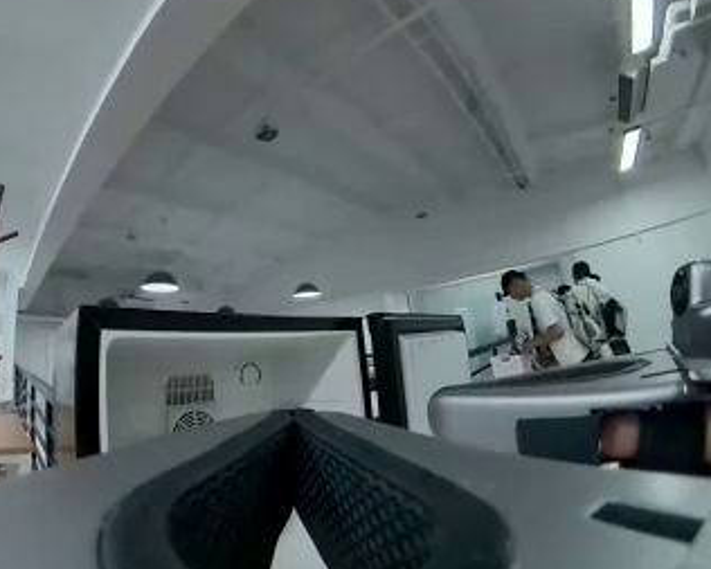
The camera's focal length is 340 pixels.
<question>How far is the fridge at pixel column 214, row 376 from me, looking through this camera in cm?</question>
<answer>54 cm.</answer>
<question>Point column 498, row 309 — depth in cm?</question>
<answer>538 cm.</answer>
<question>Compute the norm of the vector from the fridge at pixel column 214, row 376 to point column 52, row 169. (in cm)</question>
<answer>420 cm.</answer>
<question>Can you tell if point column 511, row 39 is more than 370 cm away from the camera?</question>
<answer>No.</answer>
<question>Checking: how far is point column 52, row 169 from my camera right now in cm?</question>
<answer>280 cm.</answer>
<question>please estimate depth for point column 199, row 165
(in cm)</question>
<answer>344 cm.</answer>
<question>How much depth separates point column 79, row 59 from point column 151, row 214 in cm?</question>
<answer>235 cm.</answer>
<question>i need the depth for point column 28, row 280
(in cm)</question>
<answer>286 cm.</answer>
